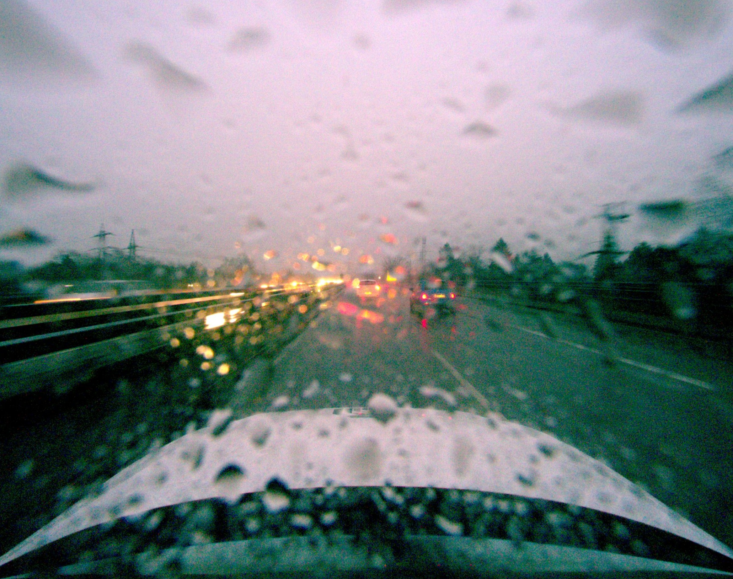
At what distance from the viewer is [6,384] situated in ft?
13.0

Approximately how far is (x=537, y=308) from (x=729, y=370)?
11.6 metres

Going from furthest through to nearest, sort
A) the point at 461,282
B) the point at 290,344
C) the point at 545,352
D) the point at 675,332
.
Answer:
the point at 461,282 → the point at 675,332 → the point at 290,344 → the point at 545,352

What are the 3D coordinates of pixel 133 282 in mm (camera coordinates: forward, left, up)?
(15769, 10945, 354)

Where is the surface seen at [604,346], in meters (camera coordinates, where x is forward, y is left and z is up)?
(7.71, -5.15, -1.21)

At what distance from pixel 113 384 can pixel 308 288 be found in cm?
2485

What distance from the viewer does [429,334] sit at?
13.7 meters

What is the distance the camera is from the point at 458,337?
13688 millimetres

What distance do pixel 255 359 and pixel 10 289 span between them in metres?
19.3

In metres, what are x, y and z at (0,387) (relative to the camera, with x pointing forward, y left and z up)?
(3.90, 4.25, -1.12)

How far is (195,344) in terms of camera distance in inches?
209

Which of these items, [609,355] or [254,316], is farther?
[254,316]

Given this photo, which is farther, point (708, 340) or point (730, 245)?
point (730, 245)

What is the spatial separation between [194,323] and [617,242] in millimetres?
24700

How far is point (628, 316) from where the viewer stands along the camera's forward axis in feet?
38.7

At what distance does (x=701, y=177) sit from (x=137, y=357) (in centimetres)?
2421

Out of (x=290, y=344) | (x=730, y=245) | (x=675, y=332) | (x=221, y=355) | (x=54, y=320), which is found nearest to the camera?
(x=54, y=320)

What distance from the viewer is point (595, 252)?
2169 cm

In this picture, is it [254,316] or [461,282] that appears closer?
[254,316]

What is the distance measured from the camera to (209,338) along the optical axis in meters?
5.96

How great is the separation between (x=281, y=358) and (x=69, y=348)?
12.3 ft

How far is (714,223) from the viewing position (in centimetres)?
1807

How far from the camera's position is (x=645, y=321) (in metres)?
11.0
